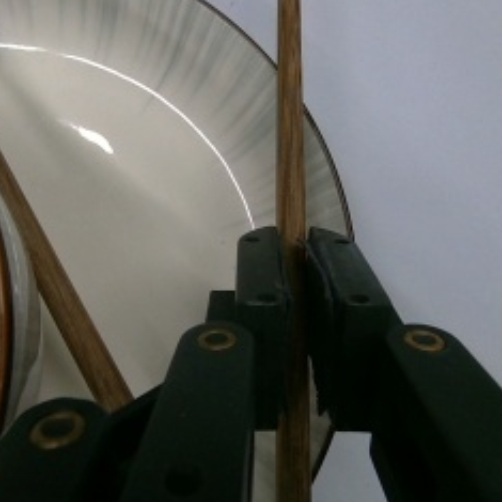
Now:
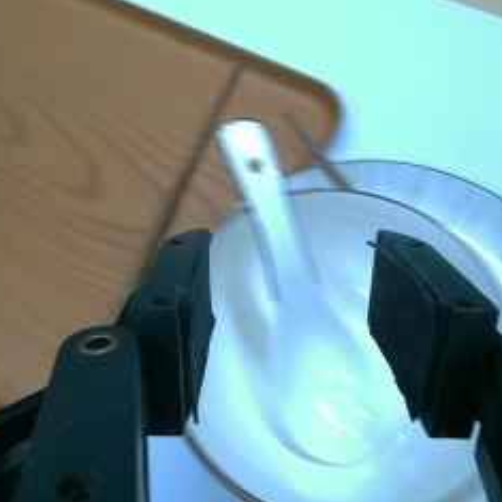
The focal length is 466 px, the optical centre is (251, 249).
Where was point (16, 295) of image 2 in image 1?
out of view
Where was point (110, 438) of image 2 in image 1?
on the gripper
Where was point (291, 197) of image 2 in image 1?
out of view
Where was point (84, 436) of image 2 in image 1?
on the gripper
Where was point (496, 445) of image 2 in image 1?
on the gripper
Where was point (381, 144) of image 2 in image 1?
out of view
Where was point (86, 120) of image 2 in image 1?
out of view
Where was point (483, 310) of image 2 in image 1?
on the gripper
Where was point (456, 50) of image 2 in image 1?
out of view
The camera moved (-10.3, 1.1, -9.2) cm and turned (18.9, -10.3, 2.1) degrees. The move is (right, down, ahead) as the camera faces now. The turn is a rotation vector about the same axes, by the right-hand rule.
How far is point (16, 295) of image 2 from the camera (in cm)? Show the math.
Match in image 1: out of view, so can't triangulate
Depth ≈ 24.0 cm
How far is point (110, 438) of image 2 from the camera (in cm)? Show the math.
Match in image 1: it moves with the camera, so can't triangulate
Depth ≈ 5.2 cm
